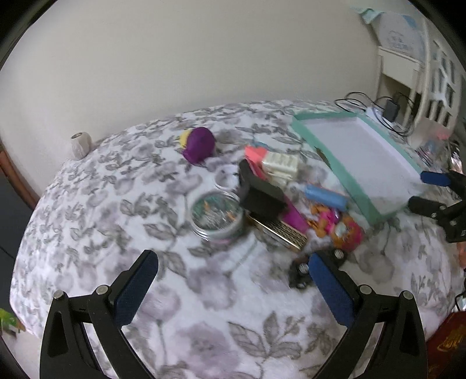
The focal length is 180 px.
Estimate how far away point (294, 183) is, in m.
0.270
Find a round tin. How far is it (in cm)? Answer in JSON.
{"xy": [215, 217], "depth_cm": 21.4}
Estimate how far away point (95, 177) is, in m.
0.364
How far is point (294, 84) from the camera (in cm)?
49.0
